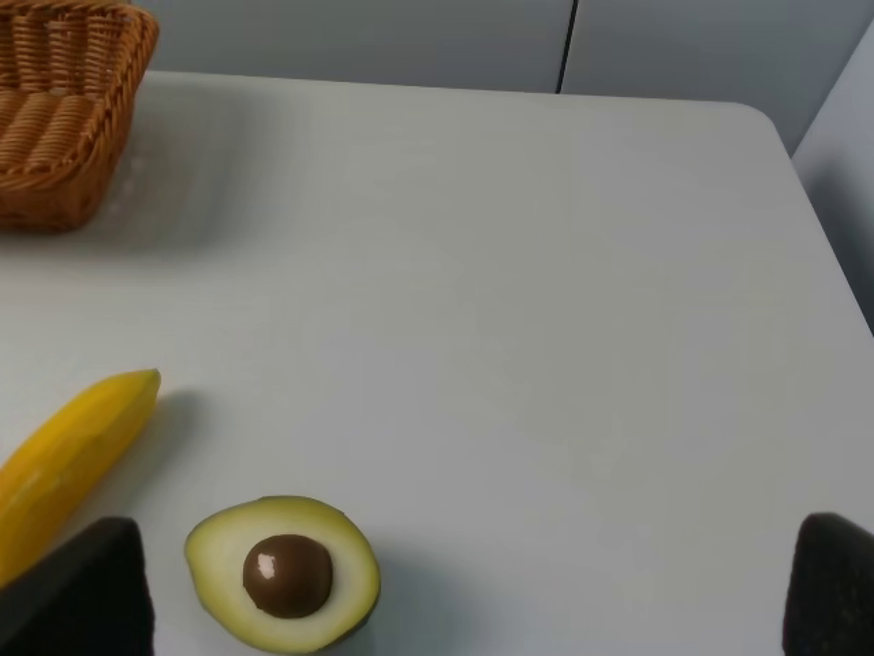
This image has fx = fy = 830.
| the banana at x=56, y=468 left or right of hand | left |
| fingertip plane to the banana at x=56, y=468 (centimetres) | 23.0 |
